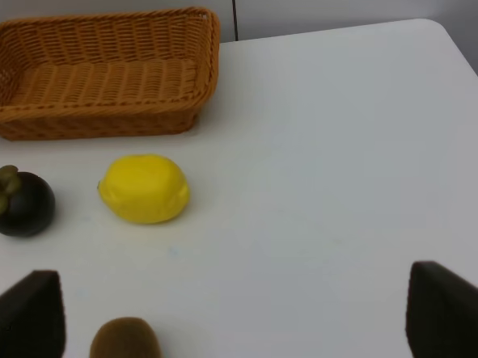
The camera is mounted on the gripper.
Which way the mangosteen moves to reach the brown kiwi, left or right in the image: right.
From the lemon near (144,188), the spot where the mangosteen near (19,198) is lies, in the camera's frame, 113 millimeters left, 9 millimeters down and 6 millimeters forward.
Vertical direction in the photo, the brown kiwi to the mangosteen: up.
